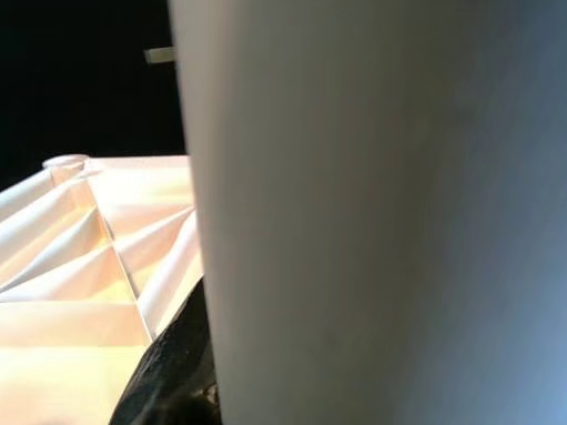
How much distance separates the camera from the leg @ (422, 221)? Tell me briefly.
=> Its depth is about 5 cm.
Work out how far the tabletop @ (56, 289) is from the camera's viewpoint. Tell me briefly.
=> About 29 cm from the camera.
Where along the depth axis is point (534, 224), counting from the camera? Tell me briefly.
=> Maybe 5 cm.
If you measured straight from the leg @ (422, 221) to the tabletop @ (56, 289) with a ruler, what would you get? Tell me briefly.
=> I'd say 29 cm.
How much distance separates the camera from point (458, 311)? Tell me briefly.
=> Roughly 5 cm from the viewpoint.
Which sits closer to the camera, point (74, 416) or point (485, 332), in this frame? Tell me briefly.
=> Point (485, 332) is closest.
